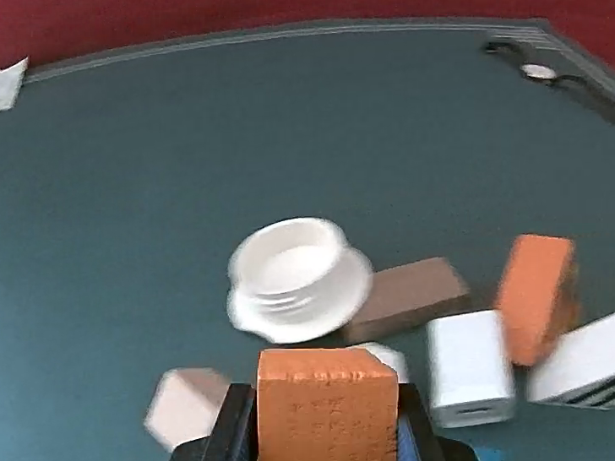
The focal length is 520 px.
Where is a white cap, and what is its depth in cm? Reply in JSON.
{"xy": [299, 279], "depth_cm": 23.1}
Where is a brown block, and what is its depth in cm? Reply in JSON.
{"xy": [414, 295], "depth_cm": 23.5}
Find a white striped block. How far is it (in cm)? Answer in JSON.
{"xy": [595, 369], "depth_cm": 19.2}
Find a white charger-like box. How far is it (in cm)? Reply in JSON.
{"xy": [470, 369], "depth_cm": 19.6}
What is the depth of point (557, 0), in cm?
56.8
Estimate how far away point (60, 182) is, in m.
0.327
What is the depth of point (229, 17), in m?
0.517
